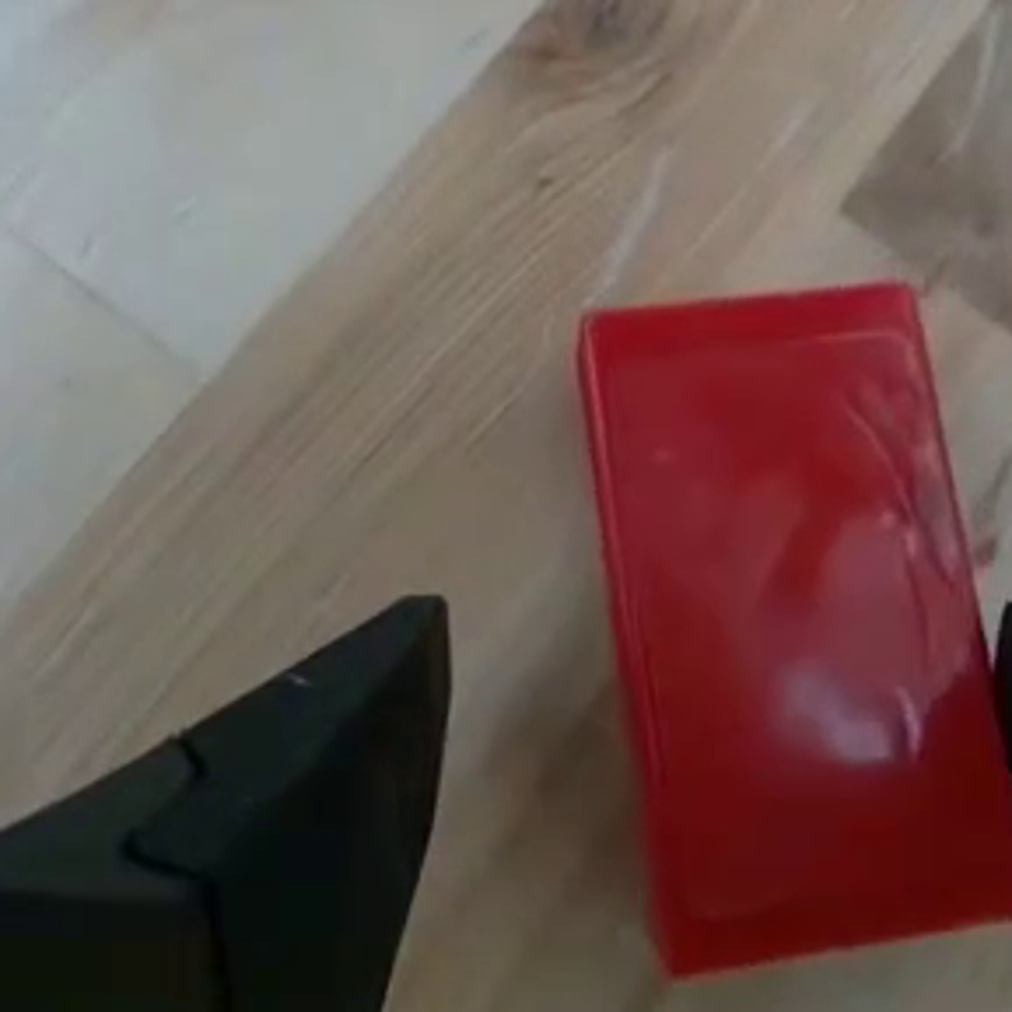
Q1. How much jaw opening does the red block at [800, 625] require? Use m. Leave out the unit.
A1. 0.036

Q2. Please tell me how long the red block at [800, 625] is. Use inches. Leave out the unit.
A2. 2.4

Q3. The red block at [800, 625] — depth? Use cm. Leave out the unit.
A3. 10.8

